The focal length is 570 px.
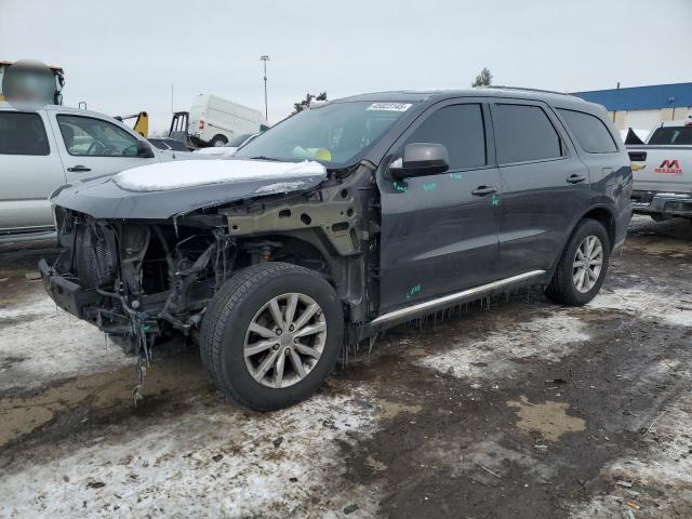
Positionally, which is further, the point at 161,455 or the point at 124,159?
the point at 124,159

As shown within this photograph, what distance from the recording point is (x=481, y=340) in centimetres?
429

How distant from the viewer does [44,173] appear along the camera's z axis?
622cm

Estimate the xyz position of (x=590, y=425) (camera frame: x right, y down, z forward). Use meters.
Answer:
(1.31, 0.89, 3.03)

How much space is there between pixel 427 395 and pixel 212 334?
1328mm

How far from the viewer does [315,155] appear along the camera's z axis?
12.2 ft

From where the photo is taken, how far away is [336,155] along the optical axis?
3.57 metres

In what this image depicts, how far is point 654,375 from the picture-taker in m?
3.70

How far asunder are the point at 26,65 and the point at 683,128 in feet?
41.5

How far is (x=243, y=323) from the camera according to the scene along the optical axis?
9.32 ft

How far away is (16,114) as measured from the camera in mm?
6195

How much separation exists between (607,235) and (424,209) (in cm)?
254

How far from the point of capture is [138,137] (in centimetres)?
688

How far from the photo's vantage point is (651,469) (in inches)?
103

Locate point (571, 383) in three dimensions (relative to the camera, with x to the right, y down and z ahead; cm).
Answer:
(141, 78, 355)

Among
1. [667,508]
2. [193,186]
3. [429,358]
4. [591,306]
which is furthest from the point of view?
[591,306]

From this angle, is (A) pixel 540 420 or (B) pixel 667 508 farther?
(A) pixel 540 420

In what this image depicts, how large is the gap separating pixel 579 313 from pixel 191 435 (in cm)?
357

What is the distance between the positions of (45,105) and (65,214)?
12.0 feet

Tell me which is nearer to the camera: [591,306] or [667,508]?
[667,508]

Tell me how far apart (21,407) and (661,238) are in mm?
8981

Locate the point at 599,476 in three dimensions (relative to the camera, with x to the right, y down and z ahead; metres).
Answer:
(1.14, 0.98, 2.56)

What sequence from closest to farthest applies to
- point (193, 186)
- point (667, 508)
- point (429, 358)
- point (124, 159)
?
point (667, 508), point (193, 186), point (429, 358), point (124, 159)
